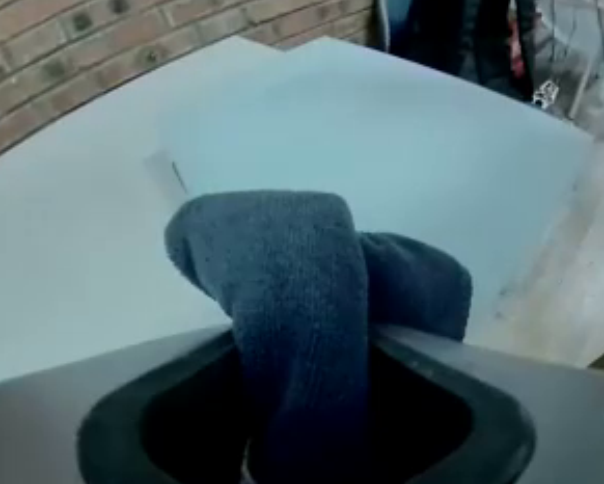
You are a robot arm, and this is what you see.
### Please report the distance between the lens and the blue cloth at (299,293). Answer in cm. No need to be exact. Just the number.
9

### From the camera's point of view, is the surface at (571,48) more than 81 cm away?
Yes

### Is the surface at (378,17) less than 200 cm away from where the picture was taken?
Yes

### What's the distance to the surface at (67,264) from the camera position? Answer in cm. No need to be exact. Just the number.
29

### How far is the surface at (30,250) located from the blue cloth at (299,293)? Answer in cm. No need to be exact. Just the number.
38

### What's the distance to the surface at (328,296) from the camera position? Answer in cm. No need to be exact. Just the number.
9

